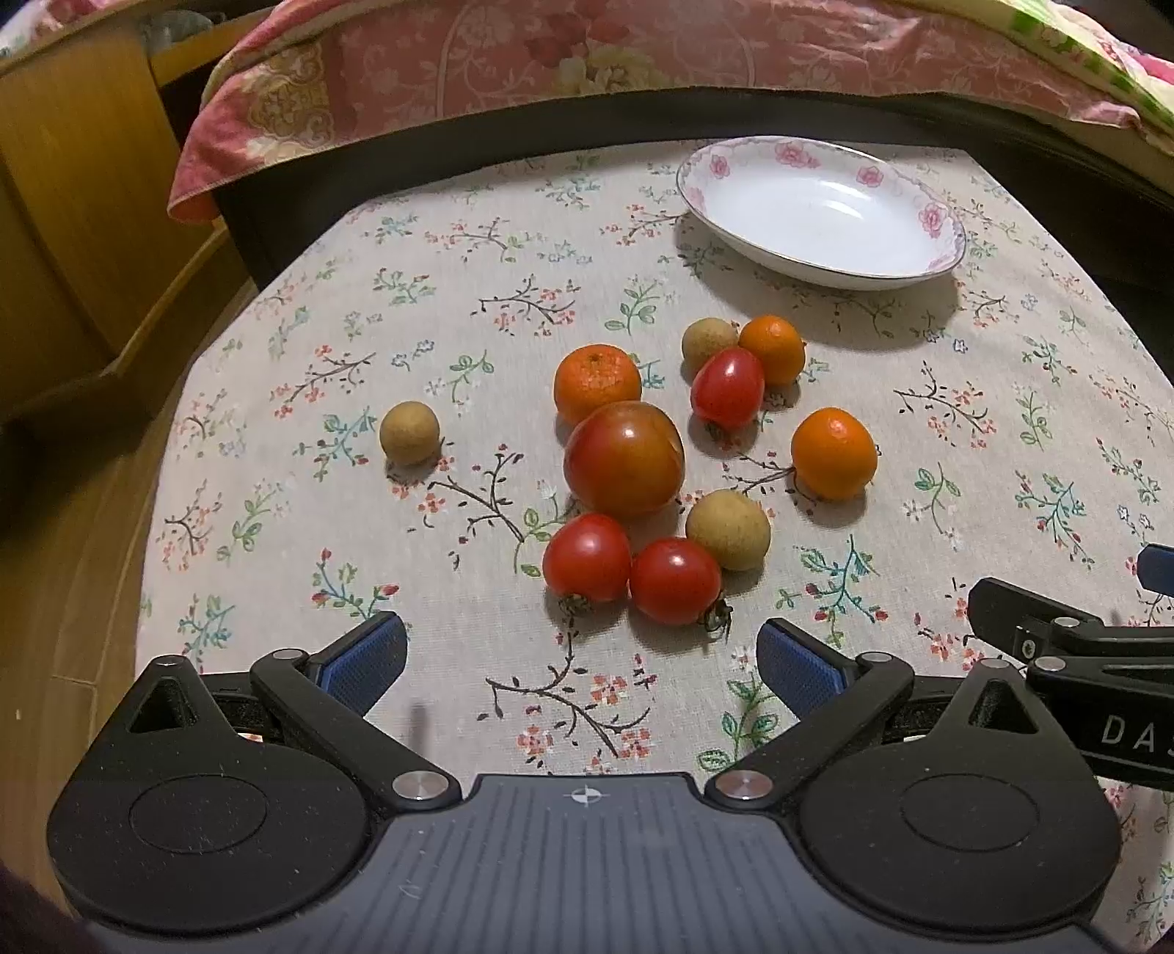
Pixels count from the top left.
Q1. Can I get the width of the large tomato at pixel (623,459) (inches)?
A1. 1.6 inches

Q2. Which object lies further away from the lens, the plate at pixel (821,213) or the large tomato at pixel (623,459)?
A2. The plate

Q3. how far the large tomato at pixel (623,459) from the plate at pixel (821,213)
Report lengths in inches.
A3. 10.0 inches

